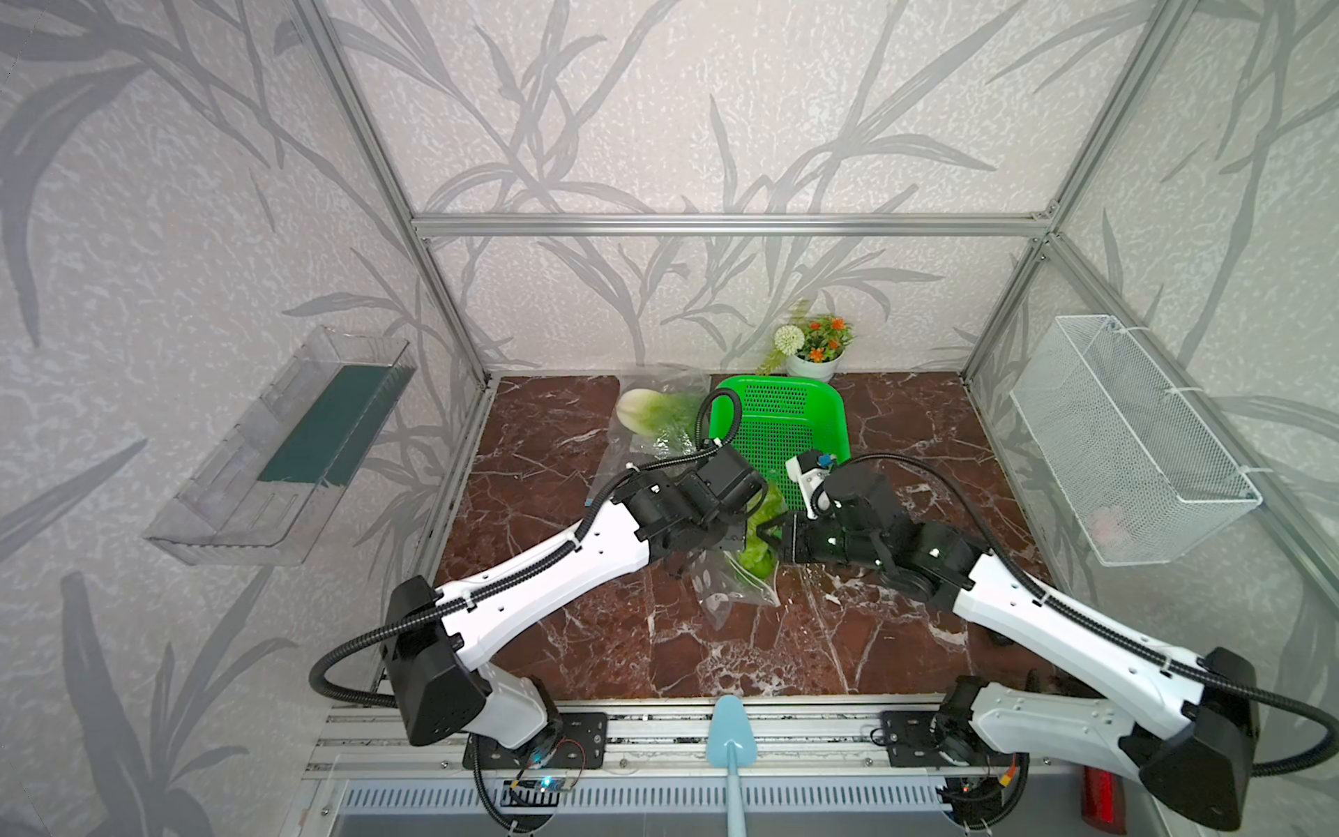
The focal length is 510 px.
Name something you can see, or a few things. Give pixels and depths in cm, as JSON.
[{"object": "potted flower plant", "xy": [812, 349], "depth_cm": 110.1}]
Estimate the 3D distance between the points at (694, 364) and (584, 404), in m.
0.281
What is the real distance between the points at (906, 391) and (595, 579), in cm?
94.6
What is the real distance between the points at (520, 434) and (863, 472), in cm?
80.5
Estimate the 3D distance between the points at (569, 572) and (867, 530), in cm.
31.9
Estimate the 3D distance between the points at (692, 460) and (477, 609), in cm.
25.4
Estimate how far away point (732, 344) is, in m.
1.213
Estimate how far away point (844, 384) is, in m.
1.221
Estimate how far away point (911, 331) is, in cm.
119.3
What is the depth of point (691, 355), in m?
1.232
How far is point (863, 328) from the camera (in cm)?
117.8
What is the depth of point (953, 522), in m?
0.985
